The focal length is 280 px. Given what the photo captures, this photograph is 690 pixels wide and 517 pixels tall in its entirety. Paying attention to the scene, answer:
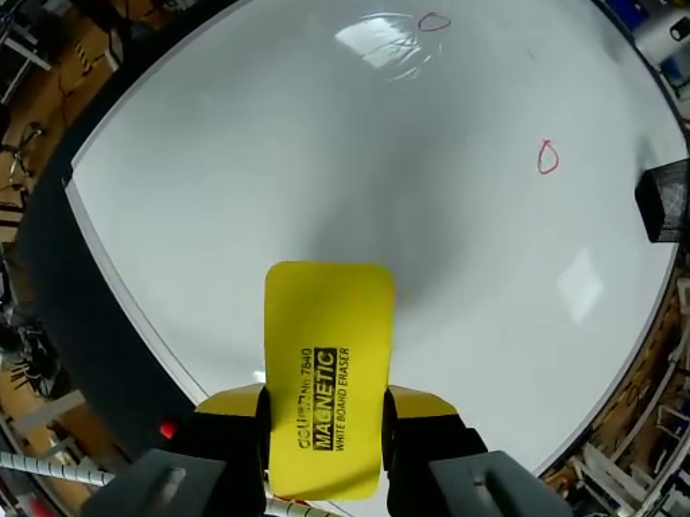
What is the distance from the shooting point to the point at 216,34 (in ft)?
0.612

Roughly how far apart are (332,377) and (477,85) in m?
0.241

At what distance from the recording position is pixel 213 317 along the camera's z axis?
18.5 cm

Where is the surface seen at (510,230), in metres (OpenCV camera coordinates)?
(0.125, -0.021, 0.188)

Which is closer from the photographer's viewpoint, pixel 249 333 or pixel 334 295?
pixel 334 295

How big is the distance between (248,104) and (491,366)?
0.899 feet

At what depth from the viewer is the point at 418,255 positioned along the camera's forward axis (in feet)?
0.613

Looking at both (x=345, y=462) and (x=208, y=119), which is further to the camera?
(x=208, y=119)

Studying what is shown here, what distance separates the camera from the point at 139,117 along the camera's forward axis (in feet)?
0.608

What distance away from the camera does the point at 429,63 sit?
0.188m

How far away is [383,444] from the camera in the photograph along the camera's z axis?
0.085 meters

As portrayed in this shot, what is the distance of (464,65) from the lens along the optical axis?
0.189 metres

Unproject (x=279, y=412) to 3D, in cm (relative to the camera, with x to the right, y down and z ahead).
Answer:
(-2.2, 5.5, 8.8)

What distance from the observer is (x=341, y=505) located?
0.183 m

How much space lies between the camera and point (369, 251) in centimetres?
18.6

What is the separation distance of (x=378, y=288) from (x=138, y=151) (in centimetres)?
23.2

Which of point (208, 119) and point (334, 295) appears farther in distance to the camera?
point (208, 119)

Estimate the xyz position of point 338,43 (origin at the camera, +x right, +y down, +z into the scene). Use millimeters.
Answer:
(-2, -179, 188)

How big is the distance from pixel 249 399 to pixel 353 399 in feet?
0.118

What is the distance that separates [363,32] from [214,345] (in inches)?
11.08

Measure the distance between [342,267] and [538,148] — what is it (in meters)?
0.213
